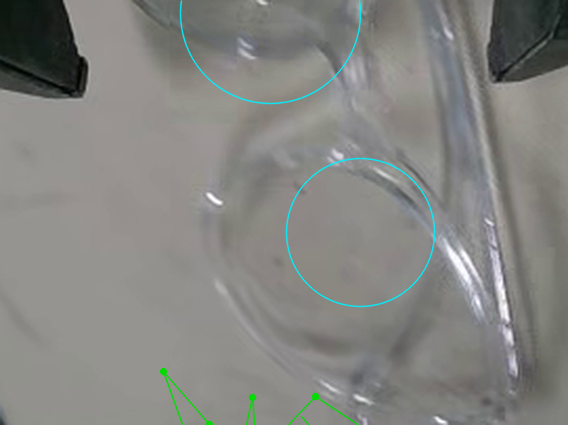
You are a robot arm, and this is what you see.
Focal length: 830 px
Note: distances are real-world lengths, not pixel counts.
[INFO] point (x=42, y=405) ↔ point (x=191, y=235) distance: 44 mm
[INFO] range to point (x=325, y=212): 127 mm
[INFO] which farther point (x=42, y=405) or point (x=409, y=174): point (x=42, y=405)
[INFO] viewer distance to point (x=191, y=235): 133 mm
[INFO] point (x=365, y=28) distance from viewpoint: 115 mm
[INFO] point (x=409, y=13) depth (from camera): 112 mm
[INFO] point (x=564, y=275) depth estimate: 125 mm
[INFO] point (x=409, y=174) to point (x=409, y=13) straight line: 24 mm
